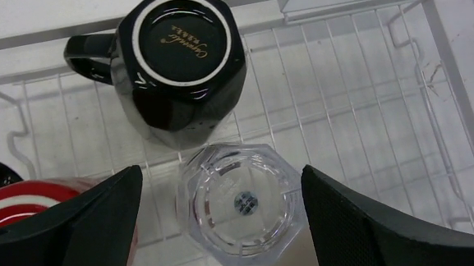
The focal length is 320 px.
(1) Should you shift left or right to be lined up with the dish rack at (356, 94)?
Solution: To line up with the dish rack at (356, 94), the gripper must shift right.
(2) Is the pointing axis of your fingers within 0.55 inches of the black mug at (177, 69)?
Solution: no
(3) How far apart sideways are the gripper tips and the red mug at (17, 199), and in what direction?
Solution: I need to move sideways to line up with the red mug at (17, 199), and the move is 3.8 inches left.
(4) How far forward of the tool tip is the black mug at (177, 69), along the tool axis?
Solution: Along where the gripper points, the separation between its tips and the black mug at (177, 69) is 1.4 inches.
